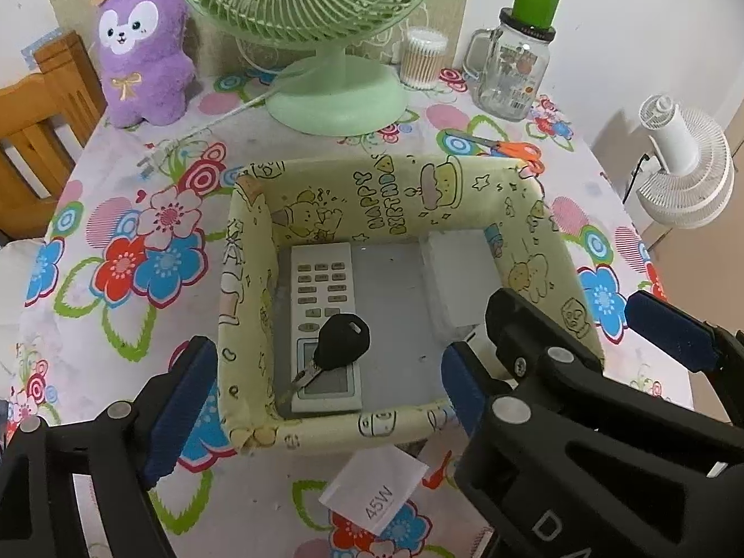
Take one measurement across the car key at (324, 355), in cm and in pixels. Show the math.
Physical size ≈ 6.9 cm
Edge pixels: (284, 393), (363, 320)
Size in the image = √((363 - 284)² + (393 - 320)²) = 108 px
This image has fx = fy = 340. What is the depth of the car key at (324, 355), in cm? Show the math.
Distance from the camera = focal length · physical size / size in the image = 340 · 6.9 / 108 = 21.7 cm
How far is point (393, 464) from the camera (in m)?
0.176
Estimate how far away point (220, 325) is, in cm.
14.9
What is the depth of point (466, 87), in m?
0.423
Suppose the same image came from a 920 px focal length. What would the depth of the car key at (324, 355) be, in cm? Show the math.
Distance from the camera = focal length · physical size / size in the image = 920 · 6.9 / 108 = 58.8 cm
